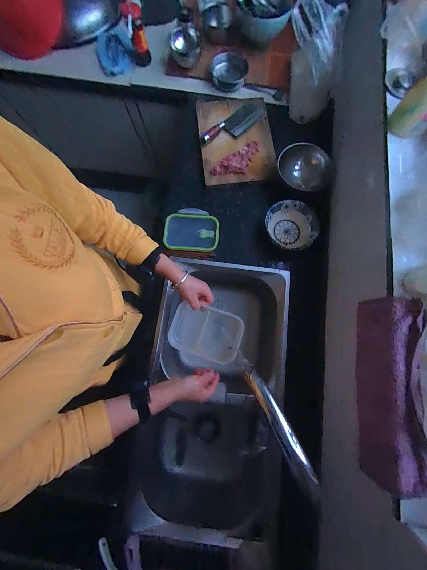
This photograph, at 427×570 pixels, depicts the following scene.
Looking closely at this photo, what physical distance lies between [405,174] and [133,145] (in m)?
1.137

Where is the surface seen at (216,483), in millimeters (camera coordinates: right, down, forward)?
(10, 623, 600)

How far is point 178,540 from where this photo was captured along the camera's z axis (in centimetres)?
46.7

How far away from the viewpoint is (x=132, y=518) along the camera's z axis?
0.495 metres

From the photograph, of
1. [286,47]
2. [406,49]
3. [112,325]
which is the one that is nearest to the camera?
[112,325]

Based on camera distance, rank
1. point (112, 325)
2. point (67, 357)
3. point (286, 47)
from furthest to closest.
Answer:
point (286, 47), point (112, 325), point (67, 357)

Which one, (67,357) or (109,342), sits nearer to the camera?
(67,357)

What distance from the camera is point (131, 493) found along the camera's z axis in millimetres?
548

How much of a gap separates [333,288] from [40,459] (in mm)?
809

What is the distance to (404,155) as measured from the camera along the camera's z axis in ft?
1.325

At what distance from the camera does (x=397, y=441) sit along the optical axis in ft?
1.019

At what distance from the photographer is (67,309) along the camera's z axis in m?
0.213

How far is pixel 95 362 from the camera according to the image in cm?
27.1

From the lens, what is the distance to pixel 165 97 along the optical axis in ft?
2.560

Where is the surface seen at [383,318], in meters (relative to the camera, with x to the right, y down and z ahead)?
(0.318, 0.063, 0.358)

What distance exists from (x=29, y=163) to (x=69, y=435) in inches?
15.82

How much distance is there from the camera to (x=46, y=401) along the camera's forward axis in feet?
0.709

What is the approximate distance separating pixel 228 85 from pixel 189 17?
24.9 cm

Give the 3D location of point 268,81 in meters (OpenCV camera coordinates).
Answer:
(0.243, -0.892, 0.839)

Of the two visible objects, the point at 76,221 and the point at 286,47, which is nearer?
the point at 76,221

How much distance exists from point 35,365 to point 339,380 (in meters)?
0.790

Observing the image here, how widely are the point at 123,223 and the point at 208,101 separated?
2.361 ft

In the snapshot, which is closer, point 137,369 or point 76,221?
point 76,221
